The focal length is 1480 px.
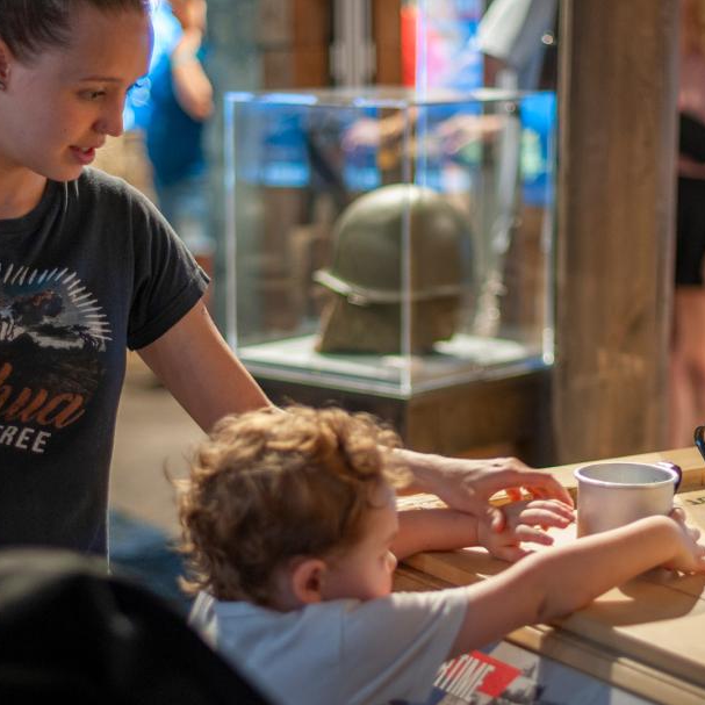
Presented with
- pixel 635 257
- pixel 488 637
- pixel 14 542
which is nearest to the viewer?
pixel 488 637

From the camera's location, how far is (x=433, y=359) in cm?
375

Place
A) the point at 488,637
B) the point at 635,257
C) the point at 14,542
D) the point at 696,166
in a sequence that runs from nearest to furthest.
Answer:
the point at 488,637 → the point at 14,542 → the point at 635,257 → the point at 696,166

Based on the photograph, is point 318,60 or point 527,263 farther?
point 318,60

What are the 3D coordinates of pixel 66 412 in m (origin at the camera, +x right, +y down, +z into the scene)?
(-0.34, 0.07, 1.75)

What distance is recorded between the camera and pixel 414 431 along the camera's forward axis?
3619mm

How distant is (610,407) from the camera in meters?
3.72

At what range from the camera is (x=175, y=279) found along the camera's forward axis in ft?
6.14

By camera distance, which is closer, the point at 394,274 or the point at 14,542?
the point at 14,542

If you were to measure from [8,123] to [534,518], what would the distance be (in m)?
0.75

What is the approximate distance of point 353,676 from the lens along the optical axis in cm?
135

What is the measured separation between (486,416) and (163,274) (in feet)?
6.85

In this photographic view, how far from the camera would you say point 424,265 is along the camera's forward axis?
370 centimetres

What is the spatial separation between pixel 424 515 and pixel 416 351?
1.98 m

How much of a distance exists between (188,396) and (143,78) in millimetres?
420

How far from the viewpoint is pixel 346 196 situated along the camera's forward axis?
3882mm

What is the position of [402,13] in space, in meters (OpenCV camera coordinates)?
(0.19, -1.28, 5.58)

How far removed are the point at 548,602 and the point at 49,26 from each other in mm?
809

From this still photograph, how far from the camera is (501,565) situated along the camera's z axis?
5.58 ft

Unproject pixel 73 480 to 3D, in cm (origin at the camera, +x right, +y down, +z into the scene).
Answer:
(-33, 15, 177)

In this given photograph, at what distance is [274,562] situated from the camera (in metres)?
1.39

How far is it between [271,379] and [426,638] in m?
2.49

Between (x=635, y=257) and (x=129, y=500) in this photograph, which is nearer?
(x=635, y=257)
